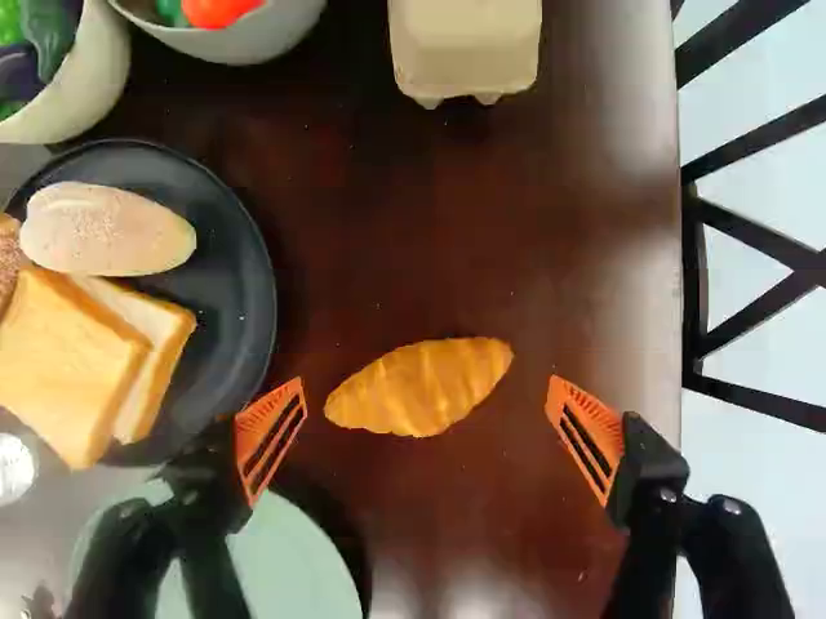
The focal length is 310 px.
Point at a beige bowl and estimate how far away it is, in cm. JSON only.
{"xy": [87, 84], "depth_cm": 19.2}
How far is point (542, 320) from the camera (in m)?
0.241
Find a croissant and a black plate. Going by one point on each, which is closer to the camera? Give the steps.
Croissant: at (426, 386), depth ≈ 20.1 cm
Black plate: at (225, 283), depth ≈ 23.9 cm
Comparison: 20.1 < 23.9
Closer to the camera: croissant
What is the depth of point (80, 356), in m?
0.206
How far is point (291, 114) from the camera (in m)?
0.235
